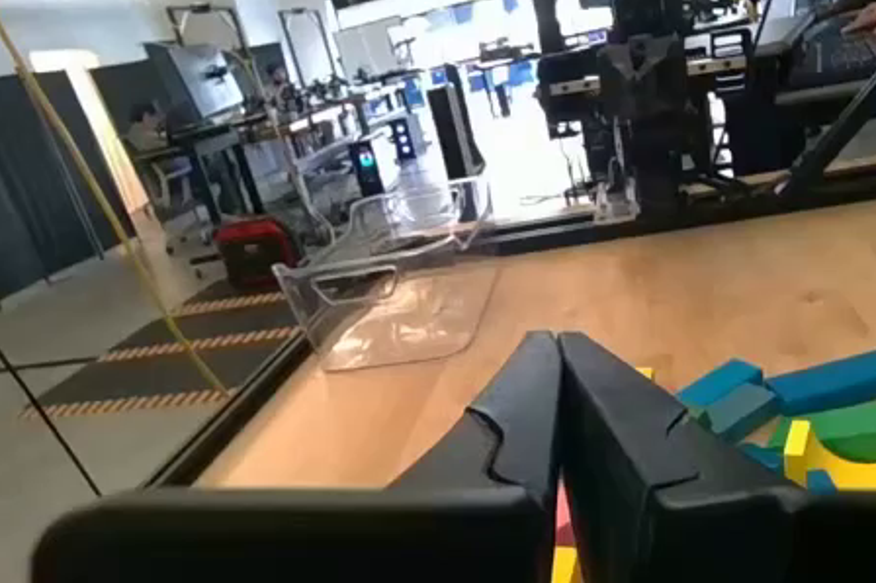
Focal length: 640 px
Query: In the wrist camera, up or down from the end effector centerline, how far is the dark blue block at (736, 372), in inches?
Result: 6.1 inches down.
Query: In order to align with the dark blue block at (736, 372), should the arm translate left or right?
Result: Right.
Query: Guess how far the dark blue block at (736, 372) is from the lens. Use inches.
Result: 16.2 inches.
